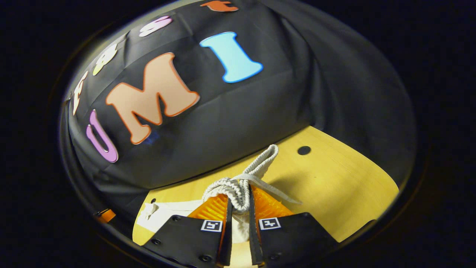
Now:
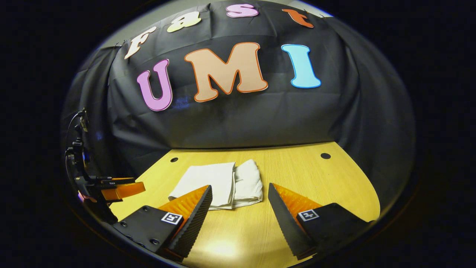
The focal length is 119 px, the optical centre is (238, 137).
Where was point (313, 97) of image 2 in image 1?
[259, 86]
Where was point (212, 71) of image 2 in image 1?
[133, 105]
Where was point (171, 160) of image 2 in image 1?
[151, 202]
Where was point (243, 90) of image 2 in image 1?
[173, 113]
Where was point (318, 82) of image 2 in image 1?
[258, 66]
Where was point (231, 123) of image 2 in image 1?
[180, 152]
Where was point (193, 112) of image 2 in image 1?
[140, 154]
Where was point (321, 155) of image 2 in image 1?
[298, 150]
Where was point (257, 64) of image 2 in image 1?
[177, 76]
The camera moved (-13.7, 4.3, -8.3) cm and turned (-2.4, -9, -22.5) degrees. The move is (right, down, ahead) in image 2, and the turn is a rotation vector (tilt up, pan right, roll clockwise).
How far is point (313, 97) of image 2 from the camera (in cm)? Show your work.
Match in image 1: (259, 86)
Lens distortion: too large to triangulate
Depth ≈ 43.0 cm
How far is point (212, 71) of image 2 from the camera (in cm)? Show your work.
Match in image 1: (133, 105)
Lens distortion: too large to triangulate
Depth ≈ 42.6 cm
